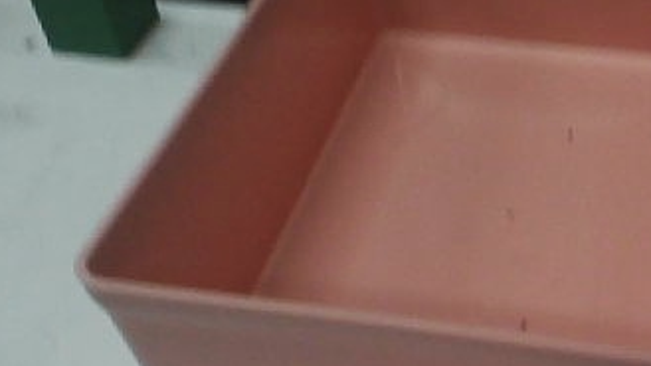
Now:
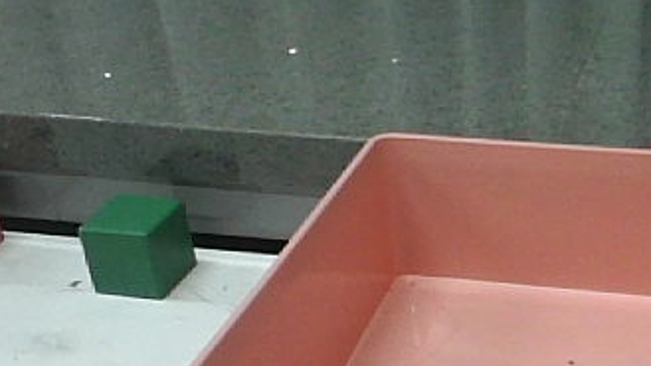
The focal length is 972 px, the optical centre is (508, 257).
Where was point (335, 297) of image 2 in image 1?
[311, 64]
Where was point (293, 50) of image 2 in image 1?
out of view
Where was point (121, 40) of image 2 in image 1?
out of view
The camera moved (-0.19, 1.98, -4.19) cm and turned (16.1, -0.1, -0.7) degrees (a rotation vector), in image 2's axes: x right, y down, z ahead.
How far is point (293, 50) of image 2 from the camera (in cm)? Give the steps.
Same point in image 1: out of view, so can't triangulate
Estimated depth ~ 78.0 cm
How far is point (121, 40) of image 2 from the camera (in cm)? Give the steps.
Same point in image 1: out of view, so can't triangulate
Estimated depth ~ 80.1 cm
